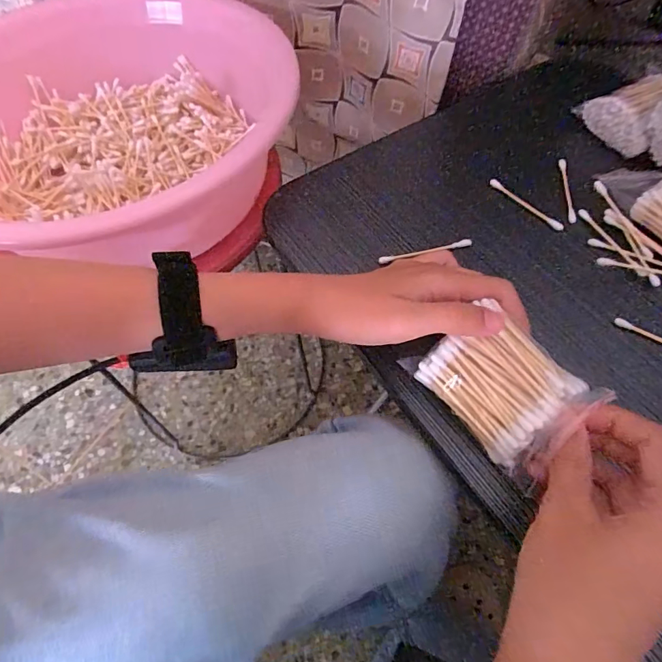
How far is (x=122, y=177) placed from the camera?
16.33 inches

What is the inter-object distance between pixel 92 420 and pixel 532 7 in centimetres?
84.7

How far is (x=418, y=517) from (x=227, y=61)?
481mm

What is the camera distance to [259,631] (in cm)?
24.0

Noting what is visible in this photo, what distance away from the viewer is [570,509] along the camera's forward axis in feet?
0.63

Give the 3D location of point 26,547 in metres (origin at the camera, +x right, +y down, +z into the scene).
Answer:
(-0.189, 0.135, 0.275)

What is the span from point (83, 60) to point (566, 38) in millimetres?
483

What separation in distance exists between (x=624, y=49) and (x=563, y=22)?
2.36 inches

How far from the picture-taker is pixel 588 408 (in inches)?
8.77

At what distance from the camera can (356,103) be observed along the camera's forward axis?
53.2 cm

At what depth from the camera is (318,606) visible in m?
0.24

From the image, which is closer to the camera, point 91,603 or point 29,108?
point 91,603

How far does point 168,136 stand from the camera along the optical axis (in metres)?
0.46

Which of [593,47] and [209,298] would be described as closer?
[209,298]

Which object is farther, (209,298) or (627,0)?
(627,0)

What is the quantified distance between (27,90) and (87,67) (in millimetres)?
65

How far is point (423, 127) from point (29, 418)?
0.81m

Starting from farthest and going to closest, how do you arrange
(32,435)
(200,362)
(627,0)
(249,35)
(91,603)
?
1. (32,435)
2. (249,35)
3. (627,0)
4. (200,362)
5. (91,603)

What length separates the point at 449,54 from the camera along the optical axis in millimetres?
441

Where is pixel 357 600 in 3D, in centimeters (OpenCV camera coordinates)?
(1.5, 15.0, 24.5)

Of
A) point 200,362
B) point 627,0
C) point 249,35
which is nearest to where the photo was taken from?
point 200,362

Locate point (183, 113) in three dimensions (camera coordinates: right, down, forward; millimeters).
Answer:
(-151, -223, 466)

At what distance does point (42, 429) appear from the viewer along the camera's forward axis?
2.573 ft
